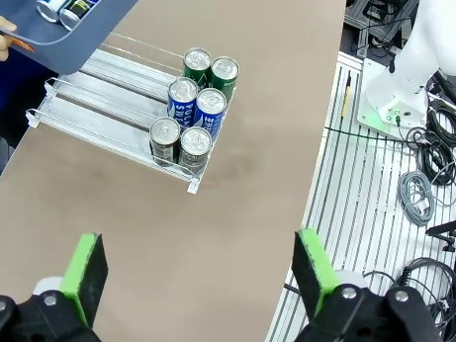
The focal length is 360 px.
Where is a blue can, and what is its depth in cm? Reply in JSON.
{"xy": [182, 90], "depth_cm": 60.9}
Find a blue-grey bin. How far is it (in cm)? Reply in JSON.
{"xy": [63, 50], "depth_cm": 48.1}
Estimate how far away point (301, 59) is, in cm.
84.8
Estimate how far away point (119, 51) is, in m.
0.802
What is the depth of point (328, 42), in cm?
88.5
